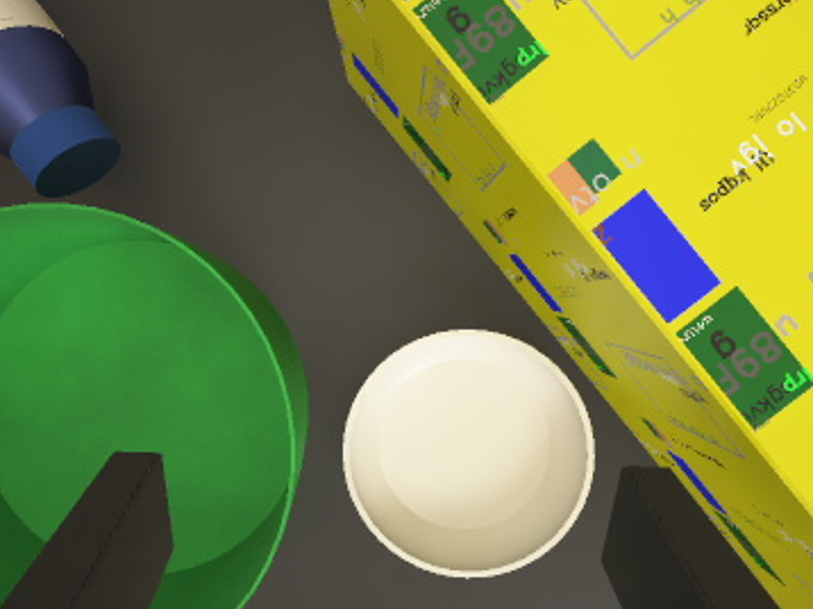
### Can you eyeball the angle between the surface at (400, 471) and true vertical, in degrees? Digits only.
90

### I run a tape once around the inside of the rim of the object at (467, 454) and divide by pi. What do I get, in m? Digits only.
0.079

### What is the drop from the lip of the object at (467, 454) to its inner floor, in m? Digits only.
0.012

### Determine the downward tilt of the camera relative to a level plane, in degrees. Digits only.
88

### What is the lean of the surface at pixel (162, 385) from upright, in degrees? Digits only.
90

